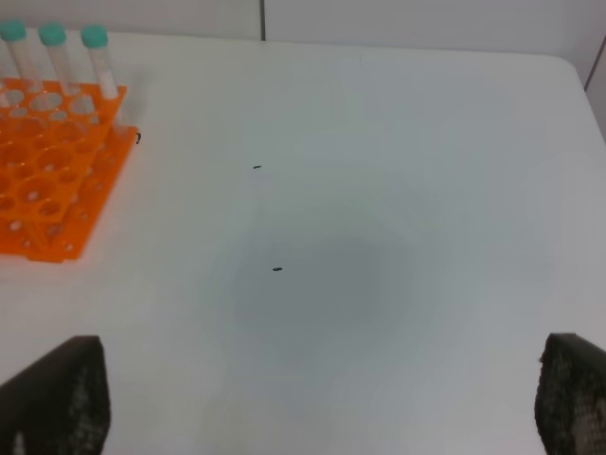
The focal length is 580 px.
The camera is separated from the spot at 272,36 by 70.8 cm.
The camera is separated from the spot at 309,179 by 54.8 cm.
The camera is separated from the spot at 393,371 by 41.8 cm.
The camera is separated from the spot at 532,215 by 52.1 cm.
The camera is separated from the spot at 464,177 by 55.2 cm.
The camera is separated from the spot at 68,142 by 49.4 cm.
